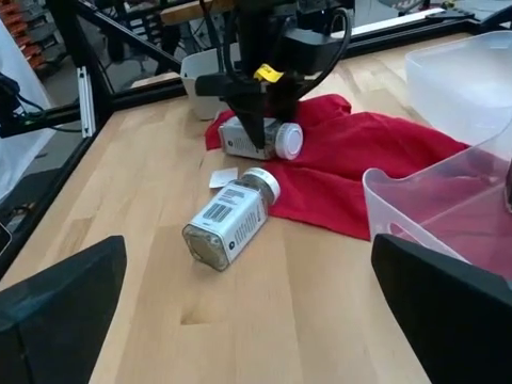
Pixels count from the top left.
Prompt: What is the lateral distance, with direction, from the gripper tips to the white cap at pixel (288, 134), in cm?
Response: 7.3 cm right.

Prompt: How far away from the fingertips is the white label at pixel (232, 217), in cm?
Response: 20.9 cm.

Prompt: Tell me the along-axis distance from the gripper's tips to the white cap at pixel (288, 134). Report lengths in cm.
Response: 31.3 cm.

